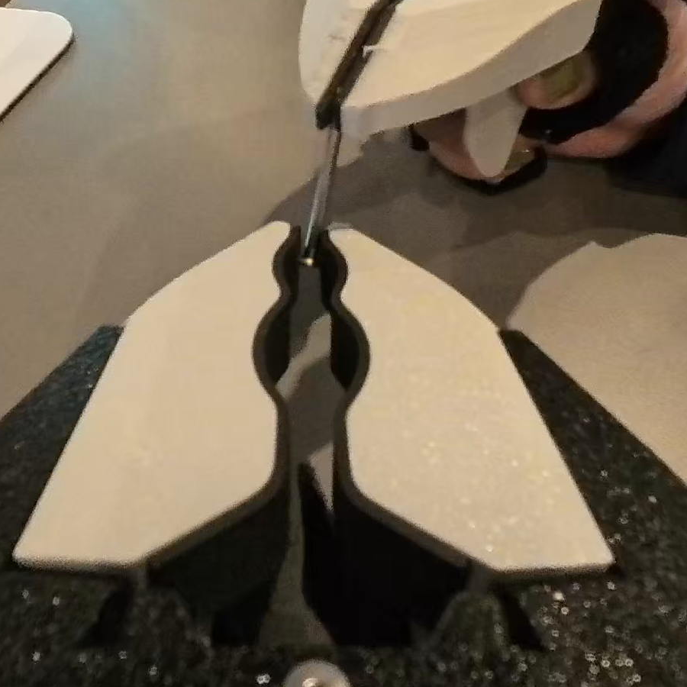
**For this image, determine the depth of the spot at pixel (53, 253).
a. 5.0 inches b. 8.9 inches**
b

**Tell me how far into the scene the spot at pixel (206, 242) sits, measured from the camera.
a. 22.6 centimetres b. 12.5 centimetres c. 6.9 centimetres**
a

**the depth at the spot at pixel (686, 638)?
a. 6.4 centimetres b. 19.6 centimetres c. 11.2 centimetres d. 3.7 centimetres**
a

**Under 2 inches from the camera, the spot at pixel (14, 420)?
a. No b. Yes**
a

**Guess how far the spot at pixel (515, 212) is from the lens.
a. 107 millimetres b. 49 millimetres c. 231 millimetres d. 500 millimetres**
c

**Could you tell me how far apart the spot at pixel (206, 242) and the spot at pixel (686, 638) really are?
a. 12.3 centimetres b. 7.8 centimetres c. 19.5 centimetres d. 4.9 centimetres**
c

